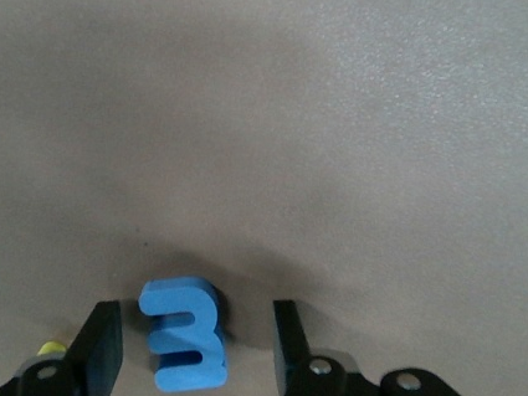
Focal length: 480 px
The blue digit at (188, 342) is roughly 23 mm across.
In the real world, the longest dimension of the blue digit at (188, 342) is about 37 mm.
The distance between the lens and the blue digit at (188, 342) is 153 mm.
